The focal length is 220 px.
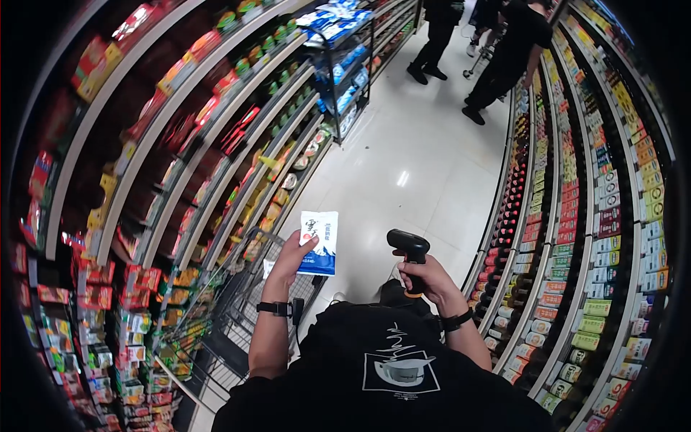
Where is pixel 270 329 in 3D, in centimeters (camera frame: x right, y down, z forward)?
(-17.4, 26.1, 44.6)

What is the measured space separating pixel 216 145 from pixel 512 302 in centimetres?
166.5

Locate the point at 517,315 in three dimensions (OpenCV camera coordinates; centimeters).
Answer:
(91.1, 52.1, 81.1)

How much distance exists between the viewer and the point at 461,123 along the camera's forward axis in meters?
1.855

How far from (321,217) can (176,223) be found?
2.066ft

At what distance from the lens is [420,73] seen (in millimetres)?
1930

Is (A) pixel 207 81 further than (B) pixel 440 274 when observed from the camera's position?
Yes

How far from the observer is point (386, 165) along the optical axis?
1870mm

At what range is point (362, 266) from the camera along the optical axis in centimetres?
165.9

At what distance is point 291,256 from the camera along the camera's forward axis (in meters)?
0.518

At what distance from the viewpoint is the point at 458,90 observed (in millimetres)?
1974

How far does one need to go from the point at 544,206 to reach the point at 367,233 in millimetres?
1343

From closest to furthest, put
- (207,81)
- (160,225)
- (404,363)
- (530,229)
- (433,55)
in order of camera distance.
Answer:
(404,363) → (207,81) → (160,225) → (530,229) → (433,55)

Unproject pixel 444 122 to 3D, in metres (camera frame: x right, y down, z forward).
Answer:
(0.977, -0.929, 1.862)

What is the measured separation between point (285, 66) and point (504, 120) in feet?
8.197

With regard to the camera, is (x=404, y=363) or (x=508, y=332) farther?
(x=508, y=332)

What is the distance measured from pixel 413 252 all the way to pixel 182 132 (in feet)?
2.516

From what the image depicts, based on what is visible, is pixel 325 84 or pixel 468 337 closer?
pixel 468 337

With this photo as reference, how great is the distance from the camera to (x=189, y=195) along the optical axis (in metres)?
0.716

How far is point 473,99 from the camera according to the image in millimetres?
1808

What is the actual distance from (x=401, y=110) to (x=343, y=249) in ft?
4.555

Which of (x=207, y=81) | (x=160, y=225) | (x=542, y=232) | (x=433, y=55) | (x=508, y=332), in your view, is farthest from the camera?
(x=433, y=55)

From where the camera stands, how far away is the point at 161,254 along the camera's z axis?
659 mm
